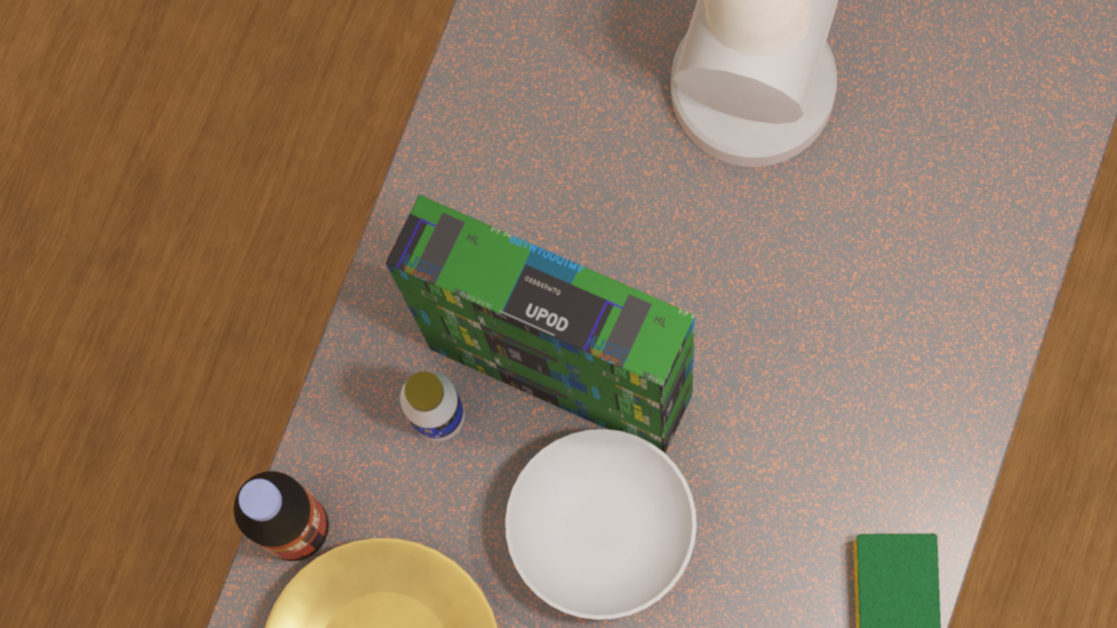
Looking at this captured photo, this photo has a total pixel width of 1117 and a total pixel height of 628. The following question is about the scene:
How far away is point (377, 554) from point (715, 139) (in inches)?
17.30

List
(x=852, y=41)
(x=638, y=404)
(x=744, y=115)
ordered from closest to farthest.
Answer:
(x=638, y=404), (x=744, y=115), (x=852, y=41)

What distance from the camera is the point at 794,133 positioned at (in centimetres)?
184.5

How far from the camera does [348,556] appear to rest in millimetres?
1801

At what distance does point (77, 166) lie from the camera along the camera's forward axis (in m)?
2.896

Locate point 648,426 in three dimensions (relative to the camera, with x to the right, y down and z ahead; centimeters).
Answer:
(7.0, 8.7, 172.4)

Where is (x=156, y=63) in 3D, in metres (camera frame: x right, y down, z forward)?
(-0.527, -0.329, 2.922)

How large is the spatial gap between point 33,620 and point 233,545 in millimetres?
264

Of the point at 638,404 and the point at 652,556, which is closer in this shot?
the point at 638,404

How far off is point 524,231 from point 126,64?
120.7 centimetres

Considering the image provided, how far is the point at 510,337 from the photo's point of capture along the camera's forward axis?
1628 millimetres

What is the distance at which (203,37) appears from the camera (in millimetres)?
2927

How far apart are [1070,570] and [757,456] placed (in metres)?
1.022

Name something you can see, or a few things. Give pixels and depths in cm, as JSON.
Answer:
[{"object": "box", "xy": [545, 323], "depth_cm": 155.2}]

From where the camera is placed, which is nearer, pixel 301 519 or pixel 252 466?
pixel 301 519

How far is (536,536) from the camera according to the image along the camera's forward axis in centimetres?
180.1

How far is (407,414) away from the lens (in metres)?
1.765

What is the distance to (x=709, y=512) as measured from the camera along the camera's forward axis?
1814 mm
